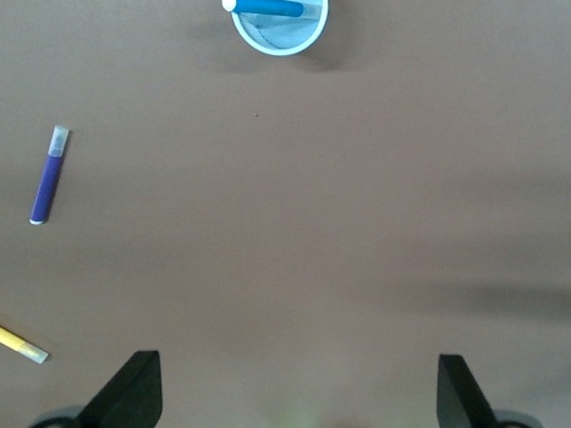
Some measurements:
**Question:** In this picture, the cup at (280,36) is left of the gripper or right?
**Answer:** Left

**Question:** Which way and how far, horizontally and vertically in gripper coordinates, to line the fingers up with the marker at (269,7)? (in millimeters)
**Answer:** Left: 50 millimeters; up: 202 millimeters

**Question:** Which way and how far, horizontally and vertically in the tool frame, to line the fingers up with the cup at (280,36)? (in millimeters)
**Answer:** Left: 48 millimeters; up: 192 millimeters

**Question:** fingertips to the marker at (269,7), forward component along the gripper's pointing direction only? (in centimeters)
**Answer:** 31.5 centimeters

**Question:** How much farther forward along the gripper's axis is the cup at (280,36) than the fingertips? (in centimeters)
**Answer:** 39.5 centimeters

